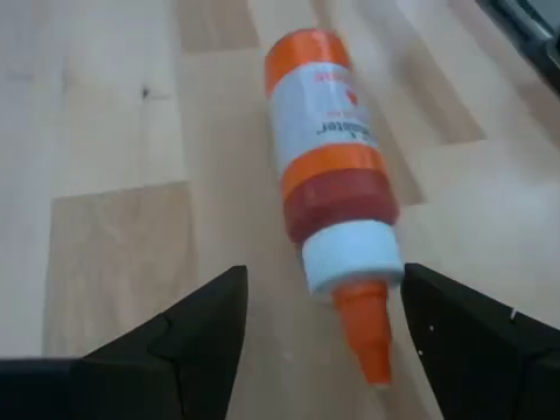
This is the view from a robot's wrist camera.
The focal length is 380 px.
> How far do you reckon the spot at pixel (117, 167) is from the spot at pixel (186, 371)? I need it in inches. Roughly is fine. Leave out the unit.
4
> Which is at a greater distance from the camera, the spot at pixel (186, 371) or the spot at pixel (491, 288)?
spot at pixel (491, 288)
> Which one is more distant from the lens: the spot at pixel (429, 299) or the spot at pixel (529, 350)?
spot at pixel (429, 299)
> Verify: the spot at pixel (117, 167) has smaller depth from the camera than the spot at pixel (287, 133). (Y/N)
N
